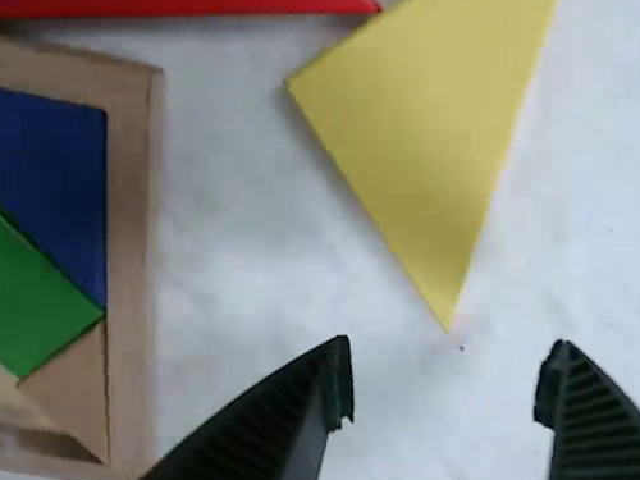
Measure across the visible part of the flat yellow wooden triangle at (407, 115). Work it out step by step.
Actual size ~ 5.0 cm
Edge pixels: (290, 77), (509, 149)
Apparent size = sqrt((509 - 290)**2 + (149 - 77)**2) = 231 px
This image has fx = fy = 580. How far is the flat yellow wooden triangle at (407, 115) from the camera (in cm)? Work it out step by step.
Distance = focal length * actual size / apparent size = 580 * 5.0 / 231 = 12.6 cm
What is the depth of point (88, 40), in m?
0.12
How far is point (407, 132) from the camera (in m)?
0.13
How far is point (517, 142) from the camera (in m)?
0.13
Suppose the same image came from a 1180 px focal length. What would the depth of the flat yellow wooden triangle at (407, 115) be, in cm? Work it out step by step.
Distance = focal length * actual size / apparent size = 1180 * 5.0 / 231 = 25.5 cm
